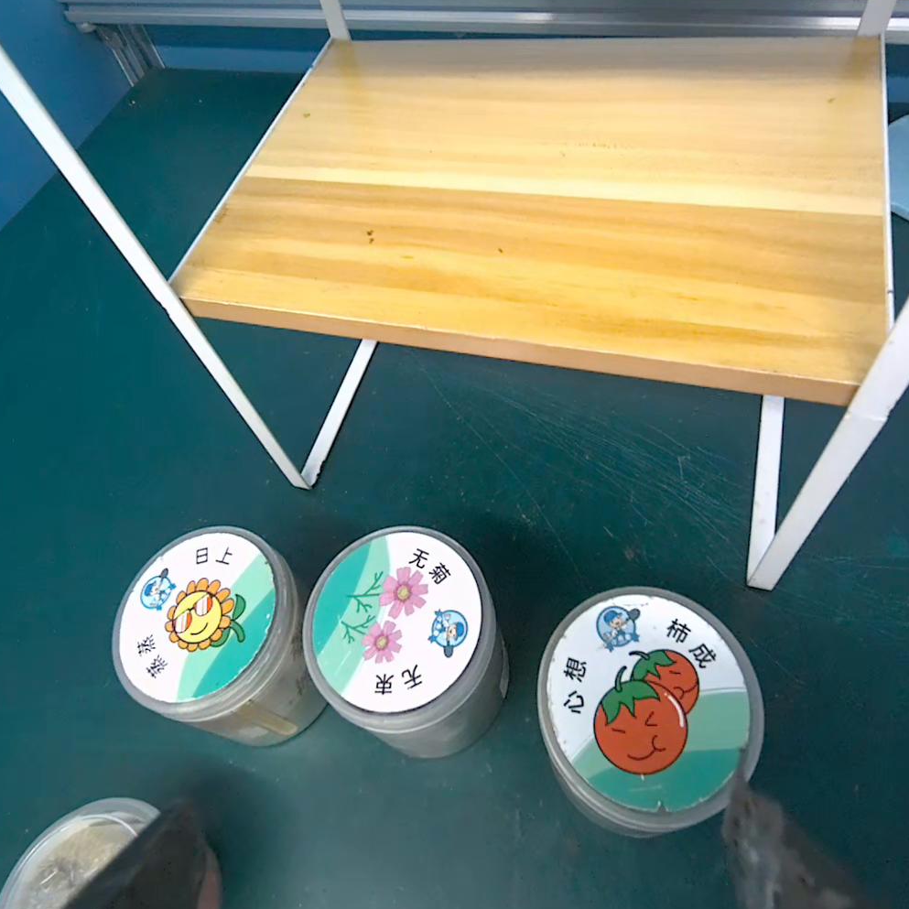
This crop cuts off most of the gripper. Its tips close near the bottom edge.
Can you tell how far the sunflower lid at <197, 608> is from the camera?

295 mm.

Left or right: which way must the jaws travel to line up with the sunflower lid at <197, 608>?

Left.

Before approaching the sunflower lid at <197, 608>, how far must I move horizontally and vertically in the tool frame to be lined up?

Left 126 mm; down 88 mm.

